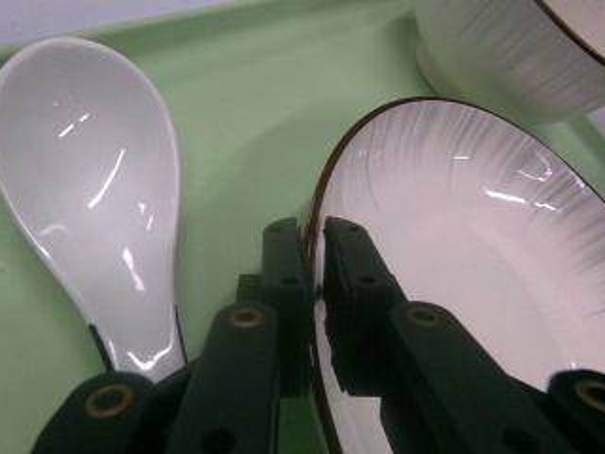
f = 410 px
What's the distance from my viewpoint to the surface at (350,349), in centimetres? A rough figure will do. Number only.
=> 8
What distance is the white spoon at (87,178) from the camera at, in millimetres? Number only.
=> 96
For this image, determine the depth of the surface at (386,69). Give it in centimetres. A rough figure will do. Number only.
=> 21
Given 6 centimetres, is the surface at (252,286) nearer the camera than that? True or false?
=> false
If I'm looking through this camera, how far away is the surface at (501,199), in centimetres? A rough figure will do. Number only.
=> 18
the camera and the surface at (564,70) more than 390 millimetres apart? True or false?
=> false
